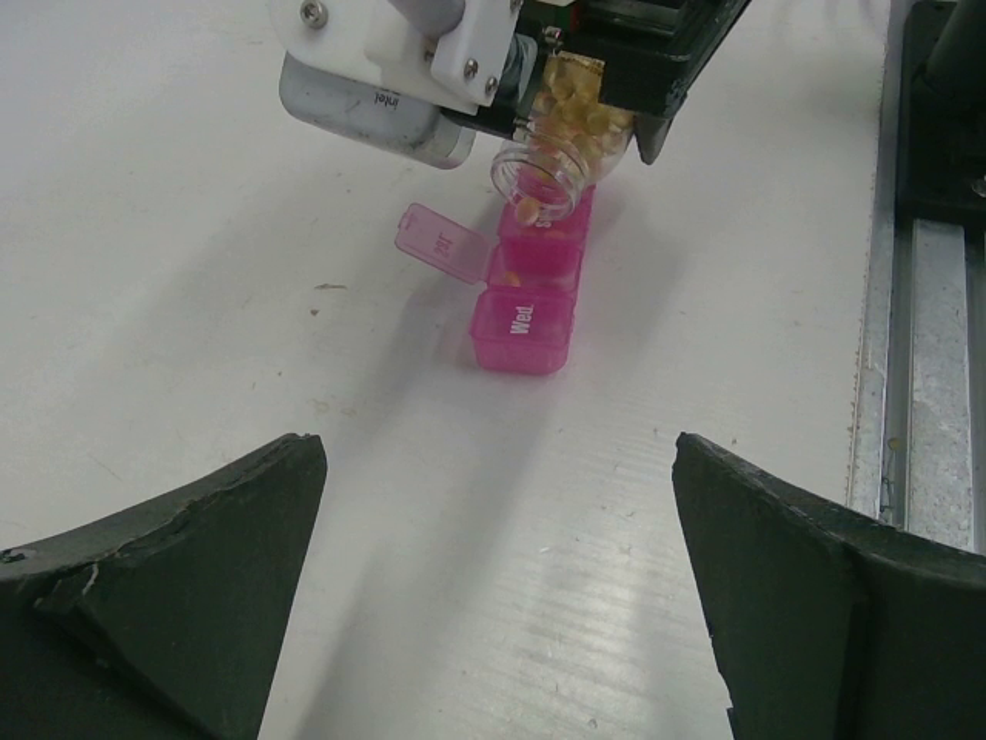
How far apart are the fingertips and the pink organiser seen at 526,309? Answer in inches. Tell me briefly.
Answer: Looks like 4.1 in.
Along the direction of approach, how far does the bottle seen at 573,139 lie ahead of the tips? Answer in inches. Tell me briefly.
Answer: Still 5.2 in.
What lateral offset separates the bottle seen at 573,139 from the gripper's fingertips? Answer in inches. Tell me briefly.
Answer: 1.1 in to the right, approximately.
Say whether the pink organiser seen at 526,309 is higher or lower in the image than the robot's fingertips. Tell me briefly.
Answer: The pink organiser seen at 526,309 is higher in the image.
